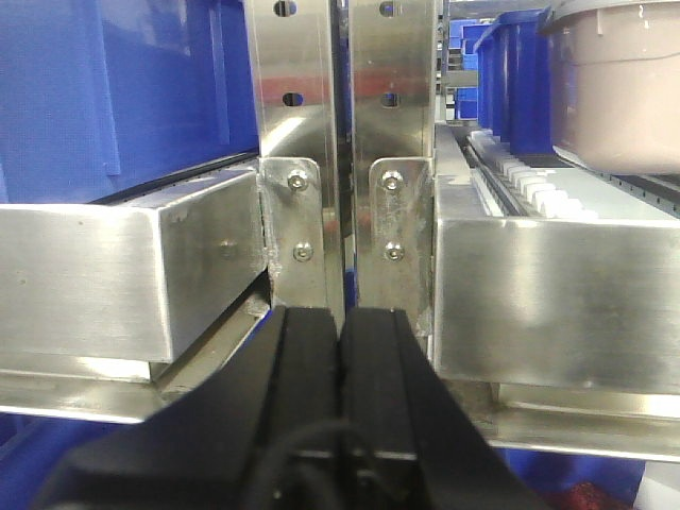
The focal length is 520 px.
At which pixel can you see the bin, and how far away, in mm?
(628, 90), 419 mm

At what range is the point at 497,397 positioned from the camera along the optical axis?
25.5cm

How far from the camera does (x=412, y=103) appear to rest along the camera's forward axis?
11.81 inches

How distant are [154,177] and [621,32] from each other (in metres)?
0.379

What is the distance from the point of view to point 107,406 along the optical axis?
0.253 metres

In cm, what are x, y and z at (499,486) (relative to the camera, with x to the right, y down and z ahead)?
(2.0, 2.9, 6.1)

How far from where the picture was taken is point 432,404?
0.262 feet

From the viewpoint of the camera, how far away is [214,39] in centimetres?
53.6

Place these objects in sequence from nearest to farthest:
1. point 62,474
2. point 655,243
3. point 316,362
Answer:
point 62,474 → point 316,362 → point 655,243

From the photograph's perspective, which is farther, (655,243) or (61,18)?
(61,18)

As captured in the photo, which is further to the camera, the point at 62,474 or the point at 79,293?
the point at 79,293

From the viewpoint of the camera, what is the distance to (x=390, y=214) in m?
0.318

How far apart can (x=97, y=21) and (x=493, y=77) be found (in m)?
0.560

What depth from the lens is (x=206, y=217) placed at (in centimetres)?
27.0

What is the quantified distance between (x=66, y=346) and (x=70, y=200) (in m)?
0.122

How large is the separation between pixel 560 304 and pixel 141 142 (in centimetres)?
31.4

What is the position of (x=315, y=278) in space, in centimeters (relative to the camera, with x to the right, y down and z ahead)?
(-0.8, 3.1, 34.8)

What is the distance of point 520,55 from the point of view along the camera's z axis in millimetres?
637
